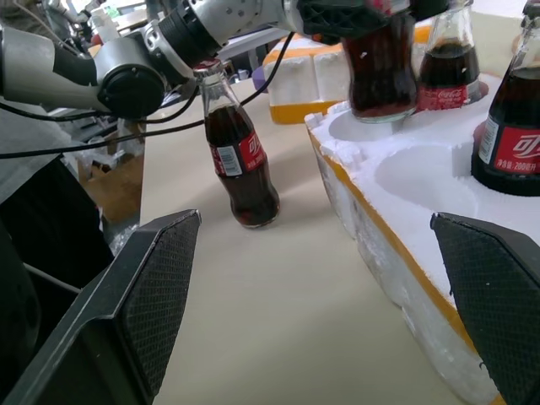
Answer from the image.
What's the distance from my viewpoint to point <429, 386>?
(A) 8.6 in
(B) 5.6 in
A

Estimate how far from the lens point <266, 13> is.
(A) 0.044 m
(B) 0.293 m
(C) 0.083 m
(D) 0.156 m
B

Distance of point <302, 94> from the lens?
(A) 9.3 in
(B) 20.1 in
B

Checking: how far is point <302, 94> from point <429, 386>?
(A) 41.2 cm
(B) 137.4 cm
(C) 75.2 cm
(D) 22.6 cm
A

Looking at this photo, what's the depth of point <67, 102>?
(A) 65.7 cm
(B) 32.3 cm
B

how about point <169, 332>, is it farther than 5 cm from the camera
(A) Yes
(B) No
A

